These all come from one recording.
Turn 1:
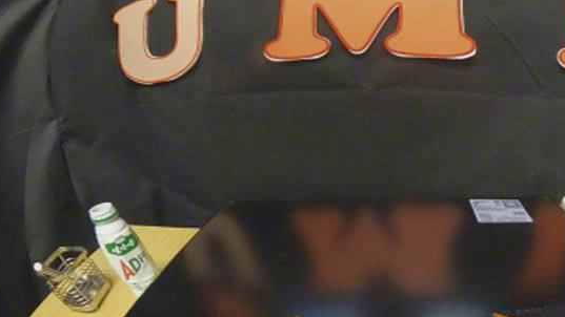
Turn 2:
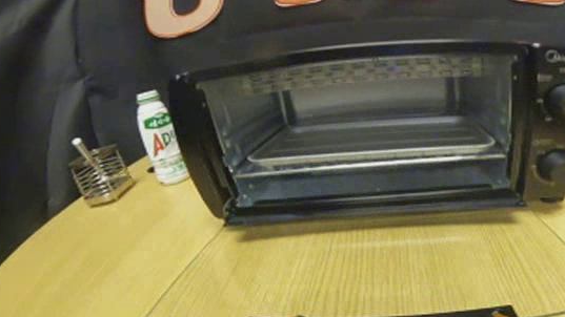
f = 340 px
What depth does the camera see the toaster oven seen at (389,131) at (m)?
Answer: 0.354
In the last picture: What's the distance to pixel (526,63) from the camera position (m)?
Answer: 0.188
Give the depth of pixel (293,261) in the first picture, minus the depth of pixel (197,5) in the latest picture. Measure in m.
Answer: -0.581
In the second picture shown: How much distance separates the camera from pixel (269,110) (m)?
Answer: 0.431
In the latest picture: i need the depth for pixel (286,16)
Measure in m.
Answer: 0.774
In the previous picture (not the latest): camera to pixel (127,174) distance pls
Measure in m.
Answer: 0.899
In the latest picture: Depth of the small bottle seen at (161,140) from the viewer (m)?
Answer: 0.539
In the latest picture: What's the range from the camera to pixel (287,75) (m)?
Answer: 0.266
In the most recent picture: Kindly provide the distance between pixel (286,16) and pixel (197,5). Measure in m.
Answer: 0.266
